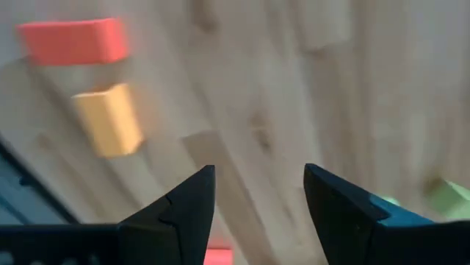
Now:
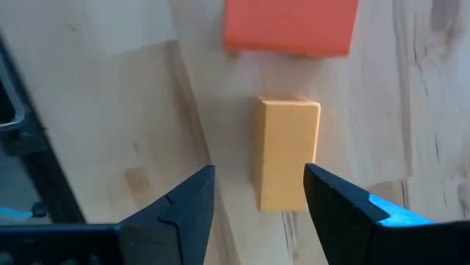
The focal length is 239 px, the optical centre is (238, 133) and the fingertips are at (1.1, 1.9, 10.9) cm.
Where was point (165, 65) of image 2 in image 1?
[29, 75]
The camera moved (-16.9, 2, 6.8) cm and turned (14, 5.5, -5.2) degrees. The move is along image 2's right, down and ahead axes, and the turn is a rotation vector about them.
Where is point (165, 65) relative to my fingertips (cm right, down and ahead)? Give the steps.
Same point in image 1: (29, 75)
Lens distortion: small
Without the rotation = (29, 75) rotated by (-14, -5.5, 5.2) degrees = (-1, 111)
Shift in x = -1 − 165 = -166 px
Pixels from centre = -1 − 238 = -239 px
Depth = (focal length × move right − pixels from centre × move ahead) / shift = (239 × (-16.9) − (-239) × 6.8) / (-166) = (-4039.1 − (-1625.2)) / (-166) = -2413.9 / (-166) = 14.5 cm
Right of the camera = (x − centre x) × depth / focal length = (165 − 238) × 14.5 / 239 = -4.4 cm
Down from the camera = (y − centre y) × depth / focal length = (65 − 133) × 14.5 / 239 = -4.1 cm
Offset = (right, down, depth) − fingertips = (-4.4, -4.1, 14.5) − (1.1, 1.9, 10.9) = (-5.5, -6.0, 3.6) cm
Would closing now pinch that exact spot? no
